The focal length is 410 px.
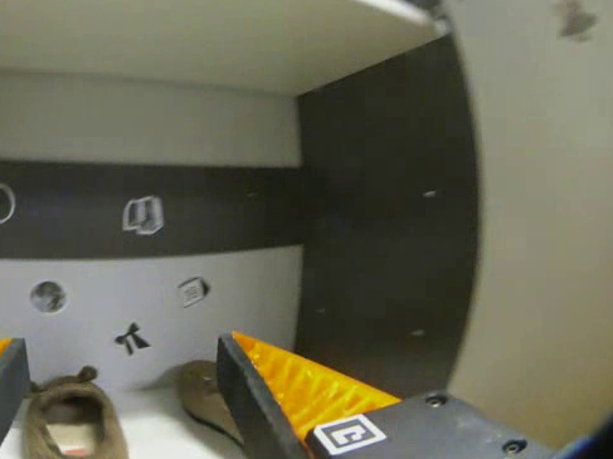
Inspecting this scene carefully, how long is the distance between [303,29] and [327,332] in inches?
13.93

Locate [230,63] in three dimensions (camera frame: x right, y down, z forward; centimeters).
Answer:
(-6.3, -17.6, 34.6)

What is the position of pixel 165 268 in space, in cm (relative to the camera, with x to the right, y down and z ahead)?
(-14.5, 4.9, 40.6)

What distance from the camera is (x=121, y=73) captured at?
33.4 cm

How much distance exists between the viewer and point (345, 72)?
1.307 ft

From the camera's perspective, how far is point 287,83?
1.383 feet

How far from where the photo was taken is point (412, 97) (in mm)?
355

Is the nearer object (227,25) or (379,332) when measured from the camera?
(227,25)

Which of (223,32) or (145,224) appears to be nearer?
(223,32)

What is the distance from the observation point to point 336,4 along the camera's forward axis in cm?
25.0

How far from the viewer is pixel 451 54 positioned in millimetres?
312

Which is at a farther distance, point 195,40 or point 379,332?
point 379,332

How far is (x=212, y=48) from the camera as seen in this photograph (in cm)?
30.2

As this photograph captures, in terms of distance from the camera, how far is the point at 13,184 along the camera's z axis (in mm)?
301

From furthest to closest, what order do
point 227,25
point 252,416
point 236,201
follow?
point 236,201 → point 227,25 → point 252,416

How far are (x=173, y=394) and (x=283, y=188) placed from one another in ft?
1.01

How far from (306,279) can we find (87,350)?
10.33 inches

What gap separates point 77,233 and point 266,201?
22.0cm

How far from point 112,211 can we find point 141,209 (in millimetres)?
31

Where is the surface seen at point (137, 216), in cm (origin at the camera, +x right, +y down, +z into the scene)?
(-17.0, -1.3, 38.3)

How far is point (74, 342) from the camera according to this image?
350 mm

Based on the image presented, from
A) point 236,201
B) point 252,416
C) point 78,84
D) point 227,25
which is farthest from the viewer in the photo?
point 236,201

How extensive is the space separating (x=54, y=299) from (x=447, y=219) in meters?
0.37
